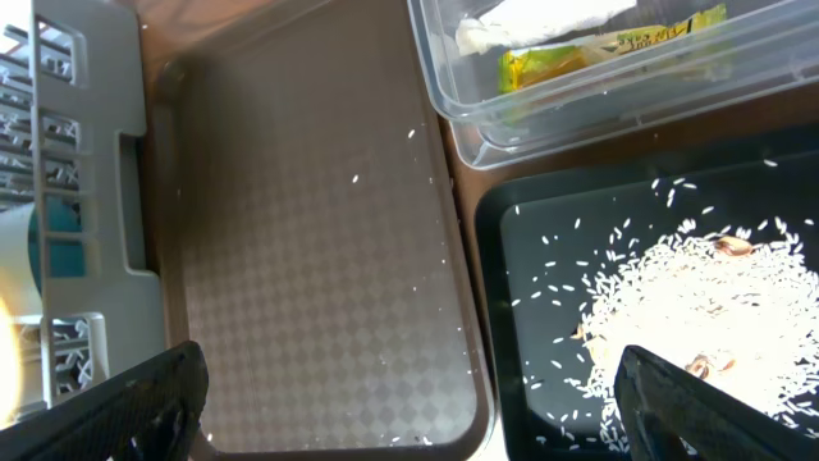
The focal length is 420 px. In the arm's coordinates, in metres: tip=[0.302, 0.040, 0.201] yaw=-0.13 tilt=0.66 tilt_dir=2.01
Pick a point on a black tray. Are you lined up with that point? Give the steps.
Black tray: at (751, 191)
Going straight down, the gripper lands at: (522, 311)
Error right in the image ~ 0.133 m
Error up in the image ~ 0.073 m
Image right, in the arm's axes = (cos(yaw), sin(yaw)) = (cos(-0.13), sin(-0.13)) = (0.992, -0.130)
Image up, in the arm's axes = (-sin(yaw), cos(yaw)) = (0.130, 0.992)
Move = error right * image right + error up * image up = 0.133 * (0.992, -0.130) + 0.073 * (0.130, 0.992) = (0.141, 0.055) m
Target = tip + move = (0.302, 0.040) + (0.141, 0.055) = (0.443, 0.095) m
Length of the move = sqrt(0.141**2 + 0.055**2) = 0.151 m
Lined up (within 0.02 m)? 0.151 >= 0.02, so no
